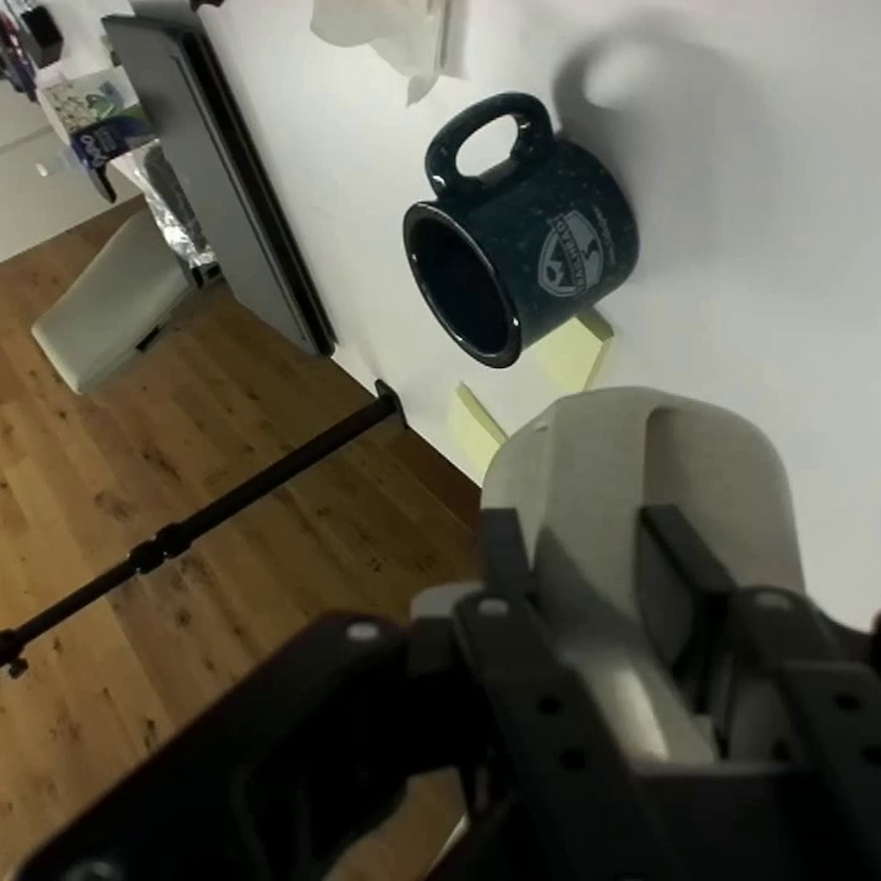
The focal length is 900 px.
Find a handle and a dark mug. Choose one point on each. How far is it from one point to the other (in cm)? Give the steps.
Handle: pixel (513, 105), depth ≈ 47.4 cm
Dark mug: pixel (524, 242), depth ≈ 46.1 cm
Offset across the image ≈ 7.6 cm
Depth offset = 47.4 − 46.1 = 1.3 cm
Total distance = √(offset across the image² + depth offset²) = √(7.6² + 1.3²) = 7.7 cm
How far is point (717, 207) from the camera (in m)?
0.429
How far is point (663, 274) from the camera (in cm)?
49.3
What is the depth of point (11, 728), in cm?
188.6
